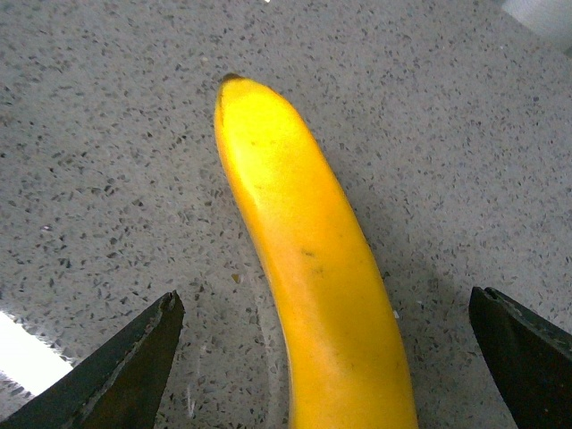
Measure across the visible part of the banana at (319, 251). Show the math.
Real size ≈ 3.2 cm
Opposite edges: (263, 266), (366, 240)
Size in the image = √((366 - 263)² + (266 - 240)²) = 106 px
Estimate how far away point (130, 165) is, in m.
0.139
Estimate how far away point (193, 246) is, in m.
0.133
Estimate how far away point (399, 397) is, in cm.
9.3
